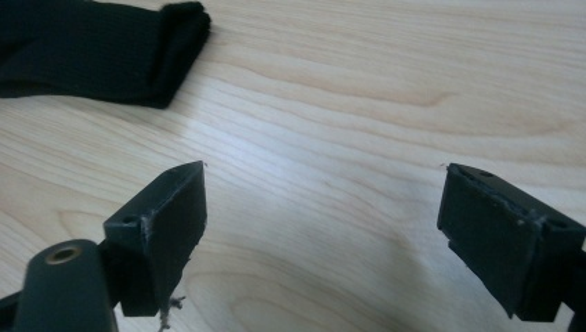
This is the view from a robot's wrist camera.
Compute the depth of pixel (279, 126) in camera coordinates.
Options: 0.287 m | 0.083 m | 0.045 m | 0.155 m
0.155 m
Q: distance between pixel (361, 121) and pixel (246, 187)?
Options: 0.066 m | 0.104 m
0.066 m
Let me check the distance from pixel (53, 116) to pixel (408, 235).
Options: 0.095 m | 0.205 m | 0.949 m | 0.441 m
0.205 m
which one is more distant pixel (357, 202) or pixel (53, 116)
Options: pixel (53, 116) | pixel (357, 202)
pixel (53, 116)
What's the camera's distance to pixel (246, 187)?
Options: 0.076 m | 0.254 m | 0.139 m
0.139 m
Please determine how far apart pixel (487, 137) and pixel (279, 126) are.
Options: 0.491 m | 0.288 m | 0.168 m | 0.099 m
0.099 m
From the camera's point of view, is pixel (361, 121) more than 0.08 m away?
Options: Yes | No
Yes
